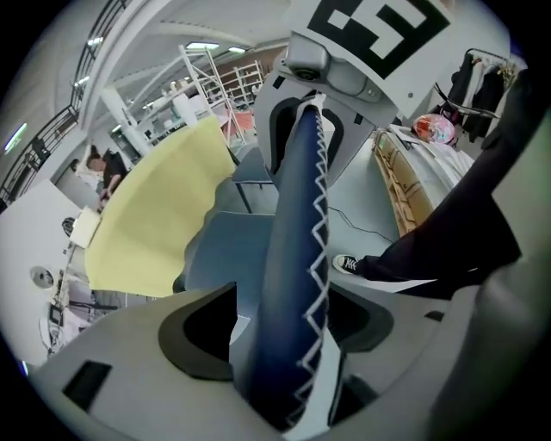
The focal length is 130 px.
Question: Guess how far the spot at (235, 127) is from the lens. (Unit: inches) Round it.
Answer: 84 in

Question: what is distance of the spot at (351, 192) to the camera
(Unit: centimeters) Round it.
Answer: 108 cm

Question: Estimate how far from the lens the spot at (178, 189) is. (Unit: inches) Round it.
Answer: 23 in

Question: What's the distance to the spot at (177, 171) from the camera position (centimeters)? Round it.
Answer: 57 cm

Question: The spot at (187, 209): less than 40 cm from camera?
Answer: no

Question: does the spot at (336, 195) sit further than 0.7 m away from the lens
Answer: yes

